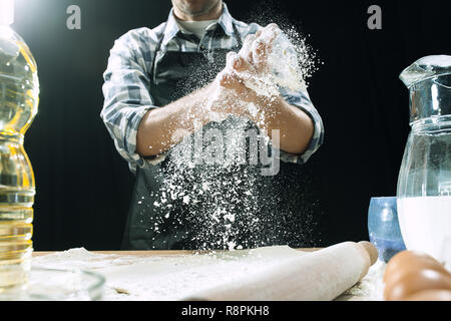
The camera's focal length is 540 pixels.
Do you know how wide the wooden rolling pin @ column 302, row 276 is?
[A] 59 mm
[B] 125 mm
A
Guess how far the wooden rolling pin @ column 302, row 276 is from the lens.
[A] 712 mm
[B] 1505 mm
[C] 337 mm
A
